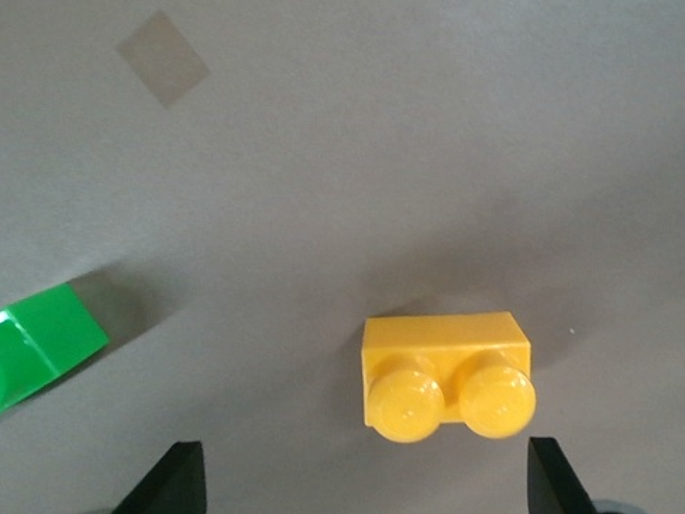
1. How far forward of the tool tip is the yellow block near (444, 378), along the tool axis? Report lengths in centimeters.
About 3.7cm.
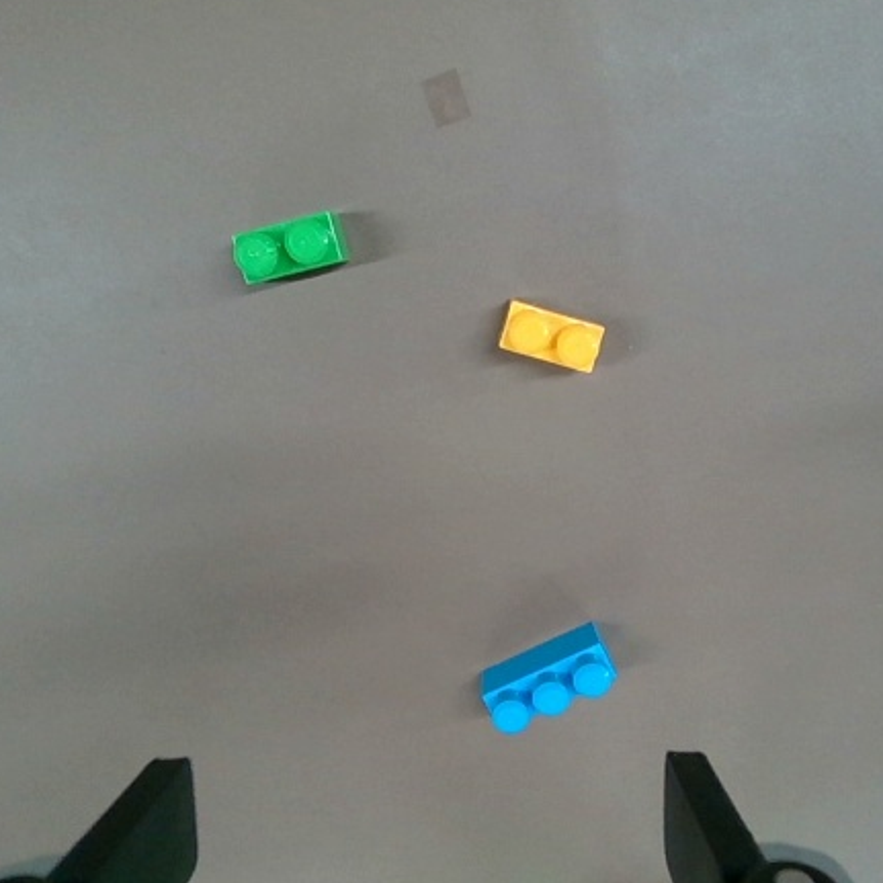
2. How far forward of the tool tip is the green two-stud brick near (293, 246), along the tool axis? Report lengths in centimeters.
About 32.5cm.
